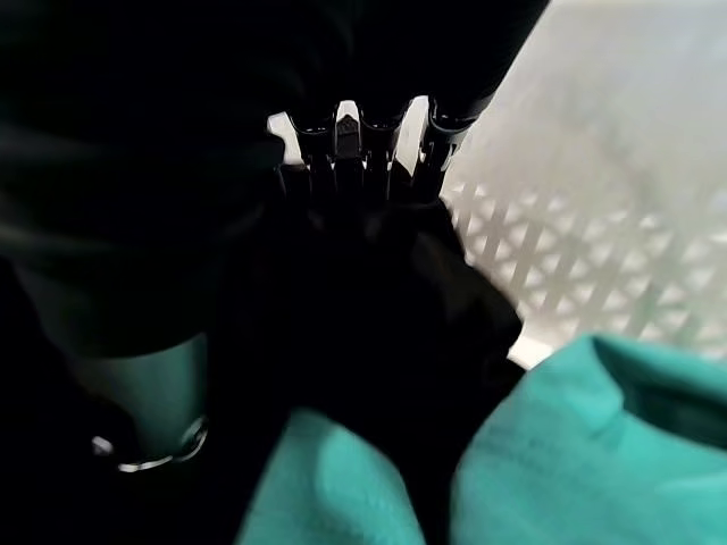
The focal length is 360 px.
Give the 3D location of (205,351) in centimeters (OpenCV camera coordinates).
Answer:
(-3.9, 1.7, 10.0)

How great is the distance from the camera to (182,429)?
105mm

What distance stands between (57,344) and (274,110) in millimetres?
64

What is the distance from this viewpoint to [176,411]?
0.103 metres

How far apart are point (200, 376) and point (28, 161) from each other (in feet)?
0.216

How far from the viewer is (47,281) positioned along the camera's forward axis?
6.4 centimetres

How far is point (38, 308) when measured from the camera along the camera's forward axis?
0.225 feet

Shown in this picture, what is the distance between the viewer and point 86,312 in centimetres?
6.9

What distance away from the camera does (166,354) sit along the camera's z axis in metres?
0.084

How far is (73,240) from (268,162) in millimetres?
35

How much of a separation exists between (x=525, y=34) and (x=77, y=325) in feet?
0.337

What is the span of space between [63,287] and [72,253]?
0.010m

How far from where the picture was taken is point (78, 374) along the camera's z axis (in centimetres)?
8.0

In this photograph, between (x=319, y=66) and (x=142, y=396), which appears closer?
(x=319, y=66)

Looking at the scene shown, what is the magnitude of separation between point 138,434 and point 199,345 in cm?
3.9

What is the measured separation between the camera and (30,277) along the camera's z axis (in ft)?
0.209

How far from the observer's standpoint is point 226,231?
71 millimetres

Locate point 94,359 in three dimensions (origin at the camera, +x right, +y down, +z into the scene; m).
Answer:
(-0.054, 0.015, 0.078)

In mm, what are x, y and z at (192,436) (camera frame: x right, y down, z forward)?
(-44, 43, 105)

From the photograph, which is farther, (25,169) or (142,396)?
(142,396)
